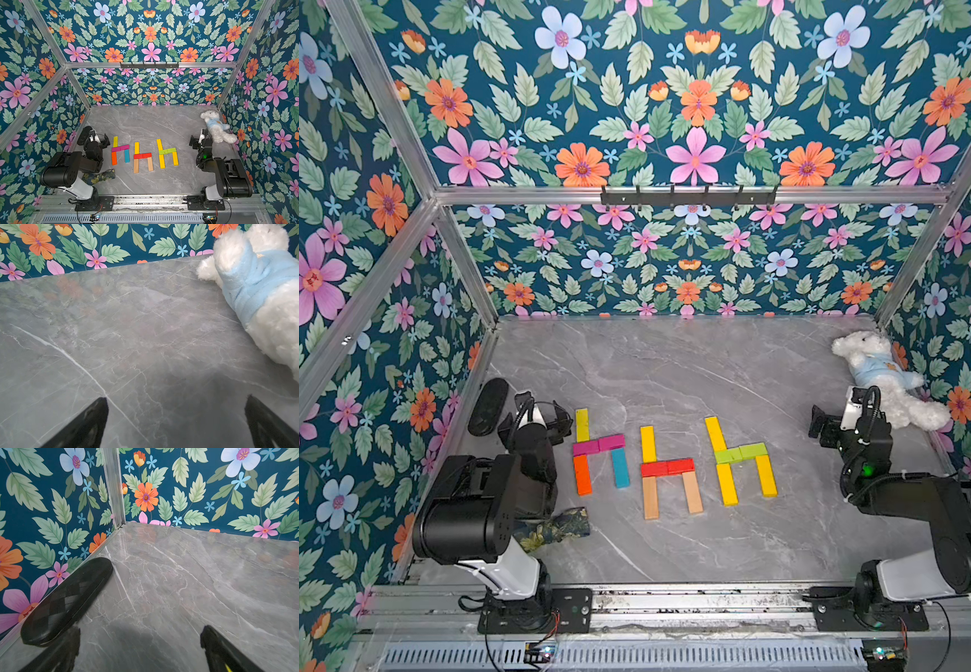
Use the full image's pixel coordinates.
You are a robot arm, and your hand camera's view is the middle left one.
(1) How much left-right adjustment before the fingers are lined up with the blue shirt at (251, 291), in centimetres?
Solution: right 9.2 centimetres
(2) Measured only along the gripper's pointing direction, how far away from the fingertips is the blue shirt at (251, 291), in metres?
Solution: approx. 0.102 metres
